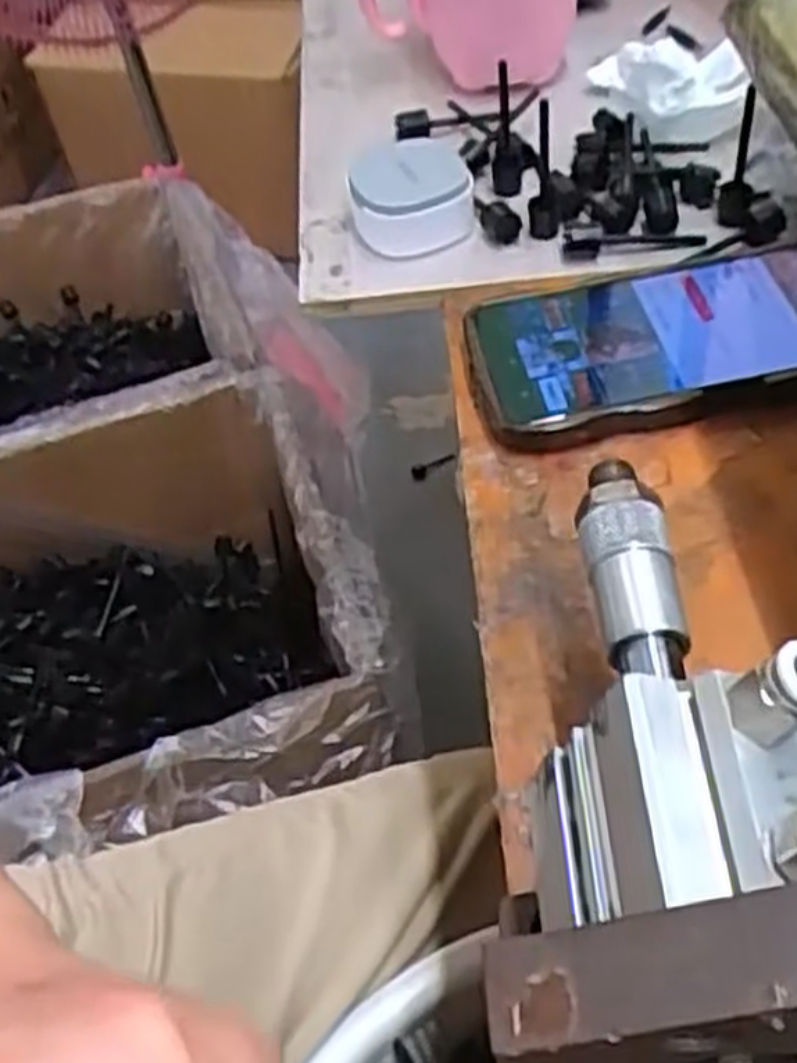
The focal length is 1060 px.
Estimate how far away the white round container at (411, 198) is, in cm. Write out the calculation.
Edges: (350, 199), (474, 199)
Physical span ≈ 5.7 cm
Span in pixels = 474 − 350 = 124 px
Depth = focal length × physical span ÷ span in pixels = 1060 × 5.7 ÷ 124 = 48.7 cm
